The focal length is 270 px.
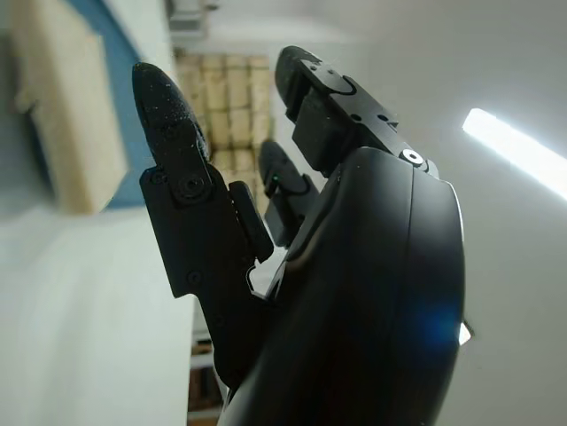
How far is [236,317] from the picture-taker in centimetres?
6.9

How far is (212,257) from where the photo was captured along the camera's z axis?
7.2 cm

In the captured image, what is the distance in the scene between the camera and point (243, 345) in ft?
0.22

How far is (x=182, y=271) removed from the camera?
0.07 meters

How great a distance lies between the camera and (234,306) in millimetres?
69

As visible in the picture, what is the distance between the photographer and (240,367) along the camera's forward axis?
6.6 cm

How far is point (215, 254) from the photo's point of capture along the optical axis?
2.86 inches
